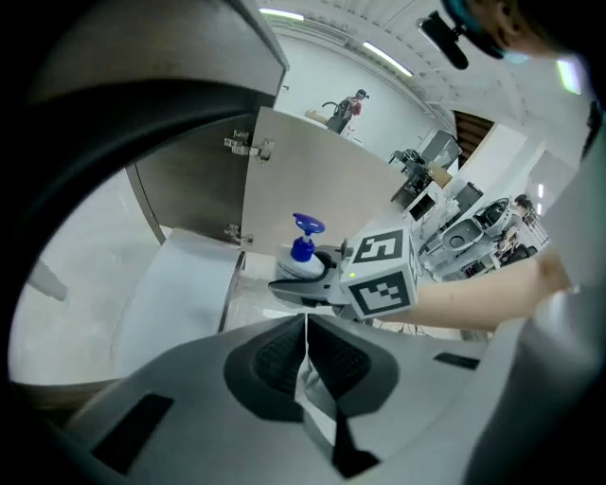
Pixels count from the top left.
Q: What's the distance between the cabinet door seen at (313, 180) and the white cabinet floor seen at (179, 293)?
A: 19.9 inches.
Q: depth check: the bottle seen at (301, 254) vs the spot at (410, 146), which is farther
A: The spot at (410, 146).
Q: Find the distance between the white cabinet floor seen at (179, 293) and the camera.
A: 13.5 inches.
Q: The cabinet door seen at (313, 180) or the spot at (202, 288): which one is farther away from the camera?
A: The spot at (202, 288).
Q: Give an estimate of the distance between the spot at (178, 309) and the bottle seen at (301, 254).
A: 16.7 inches.
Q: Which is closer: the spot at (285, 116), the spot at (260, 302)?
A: The spot at (285, 116).
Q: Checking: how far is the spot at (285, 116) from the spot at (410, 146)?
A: 220.4 inches.
